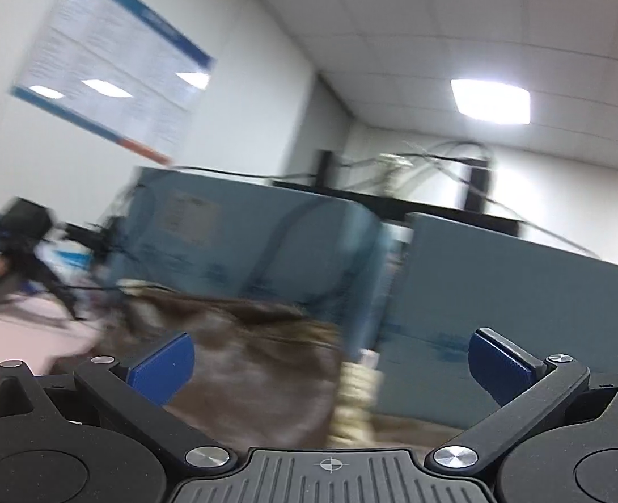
distance from camera to the surface at (120,140)?
A: 218 centimeters
B: 389 centimeters
A
Depth reading at the surface at (529,120)?
A: 324 centimeters
B: 222 centimeters
A
Work out how far the surface at (166,22) is from the surface at (120,140).
A: 447 centimeters
B: 138 centimeters
C: 77 centimeters
D: 249 centimeters
C
